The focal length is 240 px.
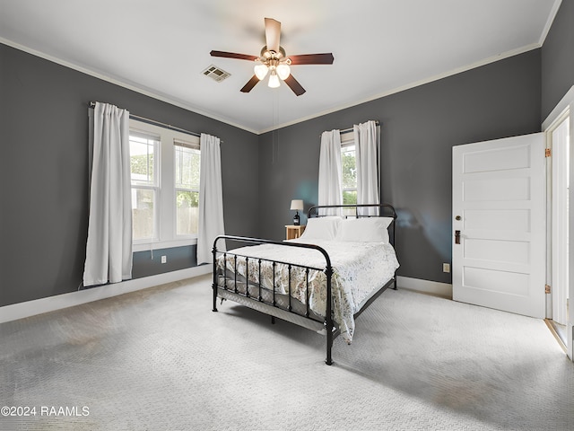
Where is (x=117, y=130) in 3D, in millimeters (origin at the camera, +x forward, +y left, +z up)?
(3240, 2263, 1129)

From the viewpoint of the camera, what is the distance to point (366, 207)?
3820mm

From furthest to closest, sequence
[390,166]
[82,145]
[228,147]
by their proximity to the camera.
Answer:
[228,147] > [390,166] > [82,145]

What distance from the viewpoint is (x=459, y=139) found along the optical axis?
3.18 metres

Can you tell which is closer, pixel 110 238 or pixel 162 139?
pixel 110 238

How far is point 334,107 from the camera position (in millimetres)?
4238

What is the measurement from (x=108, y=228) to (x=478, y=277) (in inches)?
182

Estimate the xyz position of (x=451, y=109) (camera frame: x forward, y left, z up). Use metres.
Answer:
(3.24, -2.19, 1.40)

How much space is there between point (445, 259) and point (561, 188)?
4.46 feet

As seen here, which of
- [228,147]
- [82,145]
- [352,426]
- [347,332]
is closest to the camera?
[352,426]

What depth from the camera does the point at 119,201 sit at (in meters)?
3.24

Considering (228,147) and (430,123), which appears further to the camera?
(228,147)

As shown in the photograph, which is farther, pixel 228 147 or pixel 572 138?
pixel 228 147

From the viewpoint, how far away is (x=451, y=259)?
10.6 feet

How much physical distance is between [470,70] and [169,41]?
3612 mm

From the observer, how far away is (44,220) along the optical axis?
9.09 feet

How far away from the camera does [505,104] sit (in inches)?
114

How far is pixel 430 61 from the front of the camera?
9.78 ft

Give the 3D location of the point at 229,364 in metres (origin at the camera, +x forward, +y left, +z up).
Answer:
(1.86, 0.44, -1.13)

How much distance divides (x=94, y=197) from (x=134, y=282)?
130 centimetres

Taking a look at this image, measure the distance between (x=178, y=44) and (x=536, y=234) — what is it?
4.31 m

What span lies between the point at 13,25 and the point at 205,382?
366 cm

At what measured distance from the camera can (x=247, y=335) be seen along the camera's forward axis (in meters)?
2.27
